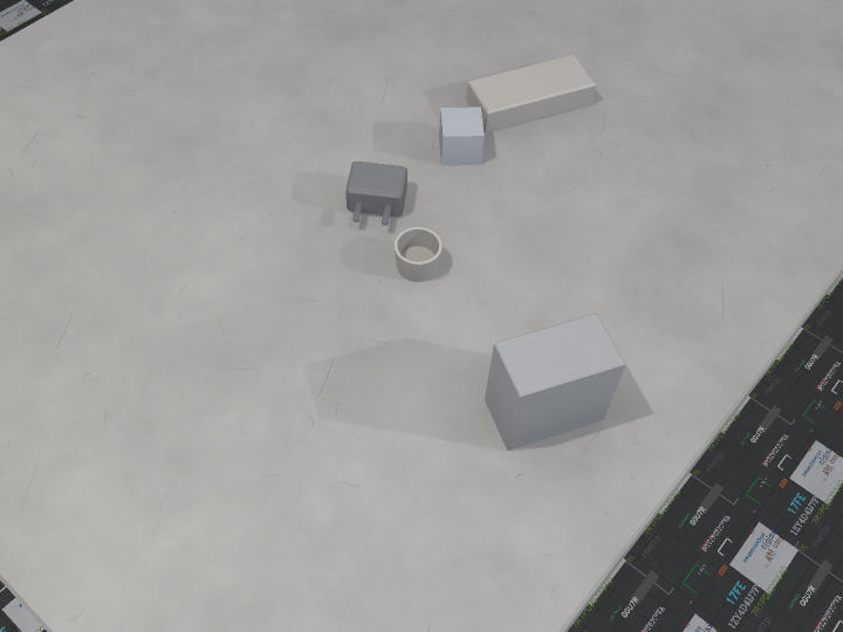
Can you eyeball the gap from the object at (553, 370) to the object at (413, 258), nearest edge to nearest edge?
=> 3.6 inches
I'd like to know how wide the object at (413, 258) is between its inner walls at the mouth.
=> 1.0 inches
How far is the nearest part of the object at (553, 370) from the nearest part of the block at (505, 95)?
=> 8.1 inches
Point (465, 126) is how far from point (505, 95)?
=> 2.0 inches
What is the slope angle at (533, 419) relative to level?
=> 90 deg
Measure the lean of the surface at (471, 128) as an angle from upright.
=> 90 deg
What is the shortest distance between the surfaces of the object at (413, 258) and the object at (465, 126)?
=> 3.0 inches
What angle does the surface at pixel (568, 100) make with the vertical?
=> 0 deg
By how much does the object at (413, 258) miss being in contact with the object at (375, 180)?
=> 0.7 inches
